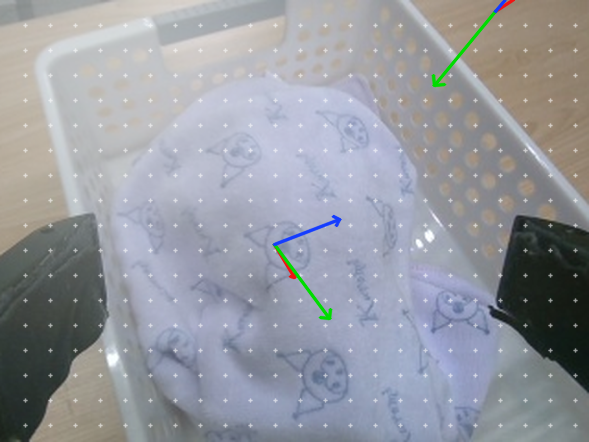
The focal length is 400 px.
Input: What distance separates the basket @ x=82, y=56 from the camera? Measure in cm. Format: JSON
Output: {"estimate_cm": 20.0}
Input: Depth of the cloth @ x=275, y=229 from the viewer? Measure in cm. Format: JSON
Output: {"estimate_cm": 16.4}
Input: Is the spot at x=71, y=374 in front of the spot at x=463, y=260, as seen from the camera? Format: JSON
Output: {"estimate": true}
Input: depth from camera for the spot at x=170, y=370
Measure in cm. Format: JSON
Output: {"estimate_cm": 16.7}
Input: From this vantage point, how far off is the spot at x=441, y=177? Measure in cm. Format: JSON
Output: {"estimate_cm": 25.9}
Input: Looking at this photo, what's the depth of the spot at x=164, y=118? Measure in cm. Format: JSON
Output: {"estimate_cm": 25.9}
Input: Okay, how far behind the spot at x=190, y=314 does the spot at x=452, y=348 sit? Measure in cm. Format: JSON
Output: {"estimate_cm": 4.6}
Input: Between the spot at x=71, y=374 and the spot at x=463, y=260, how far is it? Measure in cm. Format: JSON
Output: {"estimate_cm": 23.9}
